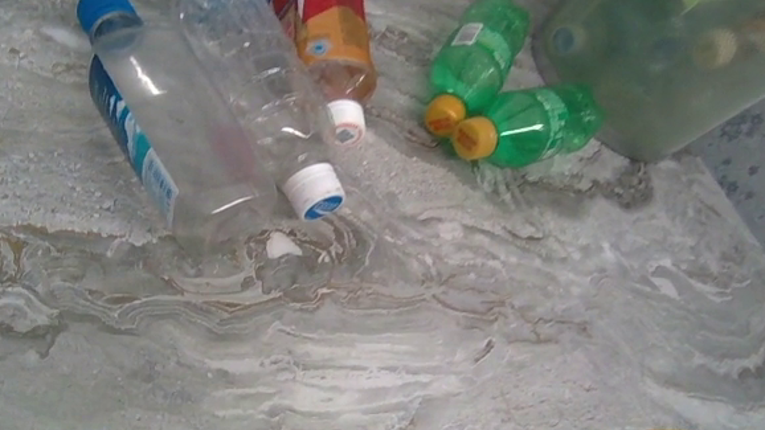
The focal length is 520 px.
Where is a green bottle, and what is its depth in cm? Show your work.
Location: (470, 68)
Opposite edges: (444, 46), (502, 84)
Apparent size = sqrt((502 - 444)^2 + (84 - 46)^2) = 69 px
Real size: about 5.6 cm
Distance = focal length * real size / apparent size = 520 * 5.6 / 69 = 42.2 cm
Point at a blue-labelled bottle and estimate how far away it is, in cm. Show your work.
Location: (179, 134)
Opposite edges: (119, 142), (212, 87)
Apparent size = sqrt((212 - 119)^2 + (142 - 87)^2) = 108 px
Real size: about 5.6 cm
Distance = focal length * real size / apparent size = 520 * 5.6 / 108 = 27.0 cm
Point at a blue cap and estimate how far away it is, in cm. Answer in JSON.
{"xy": [102, 1], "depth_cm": 28.5}
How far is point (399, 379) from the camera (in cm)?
30.3
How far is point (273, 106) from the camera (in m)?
0.283
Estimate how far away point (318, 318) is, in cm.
29.8
